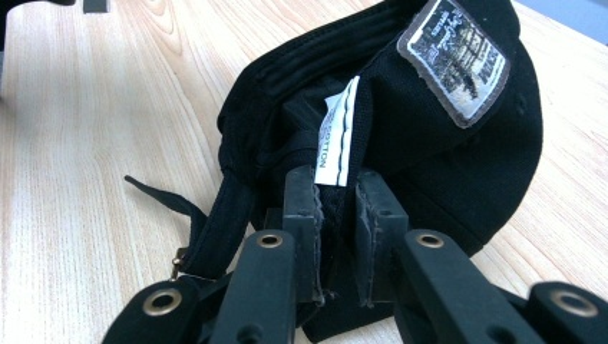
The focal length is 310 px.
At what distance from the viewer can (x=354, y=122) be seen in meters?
0.092

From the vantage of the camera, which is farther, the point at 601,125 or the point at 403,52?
the point at 601,125

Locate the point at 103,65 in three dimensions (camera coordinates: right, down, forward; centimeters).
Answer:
(-16.1, -8.6, 25.0)

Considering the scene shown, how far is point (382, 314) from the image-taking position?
12.6 cm

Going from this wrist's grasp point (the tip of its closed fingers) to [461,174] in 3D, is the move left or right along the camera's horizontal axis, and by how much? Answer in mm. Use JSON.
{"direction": "right", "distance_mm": 54}

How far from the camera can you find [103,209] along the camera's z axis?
0.545 ft

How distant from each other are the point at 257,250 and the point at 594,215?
0.237 meters

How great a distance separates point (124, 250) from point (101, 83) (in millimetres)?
148

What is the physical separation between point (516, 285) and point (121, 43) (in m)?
0.341

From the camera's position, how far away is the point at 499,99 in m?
0.097

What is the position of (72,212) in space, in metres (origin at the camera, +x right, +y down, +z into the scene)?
(-0.122, 0.022, 0.163)

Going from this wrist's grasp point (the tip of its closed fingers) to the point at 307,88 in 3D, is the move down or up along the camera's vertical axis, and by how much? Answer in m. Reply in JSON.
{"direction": "up", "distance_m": 0.042}

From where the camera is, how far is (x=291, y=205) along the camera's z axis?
8.1cm

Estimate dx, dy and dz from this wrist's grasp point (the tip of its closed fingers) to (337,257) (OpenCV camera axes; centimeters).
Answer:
(0.1, 1.8, -2.4)

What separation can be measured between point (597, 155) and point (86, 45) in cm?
42.4

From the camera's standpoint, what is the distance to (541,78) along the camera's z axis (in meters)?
0.307

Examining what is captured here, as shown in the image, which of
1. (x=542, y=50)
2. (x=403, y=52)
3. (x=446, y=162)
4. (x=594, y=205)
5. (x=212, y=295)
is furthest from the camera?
(x=542, y=50)

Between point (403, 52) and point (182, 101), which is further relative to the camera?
point (182, 101)

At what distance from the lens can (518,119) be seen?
0.114 m

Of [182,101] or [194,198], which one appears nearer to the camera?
[194,198]

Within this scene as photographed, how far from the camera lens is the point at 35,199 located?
0.166 m

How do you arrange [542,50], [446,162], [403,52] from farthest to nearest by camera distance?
[542,50] → [446,162] → [403,52]

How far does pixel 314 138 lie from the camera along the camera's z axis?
11.7cm

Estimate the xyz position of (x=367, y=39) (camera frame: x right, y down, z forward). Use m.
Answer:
(0.025, -0.051, 0.120)

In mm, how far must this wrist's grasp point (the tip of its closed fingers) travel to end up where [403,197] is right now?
32

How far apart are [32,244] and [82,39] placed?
20.3 centimetres

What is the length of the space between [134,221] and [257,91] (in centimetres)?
9.7
